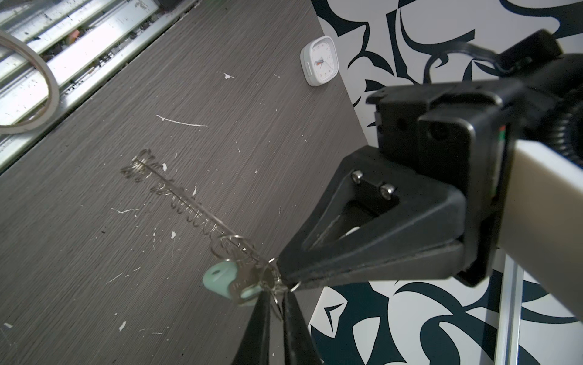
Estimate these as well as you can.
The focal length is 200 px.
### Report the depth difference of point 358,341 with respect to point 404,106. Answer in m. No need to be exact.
Point 358,341 is 0.48m farther back.

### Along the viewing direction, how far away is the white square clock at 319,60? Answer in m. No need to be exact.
0.49m from the camera.

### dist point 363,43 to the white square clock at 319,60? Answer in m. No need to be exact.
It's about 0.21m.

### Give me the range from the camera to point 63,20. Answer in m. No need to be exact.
Maybe 0.24m.

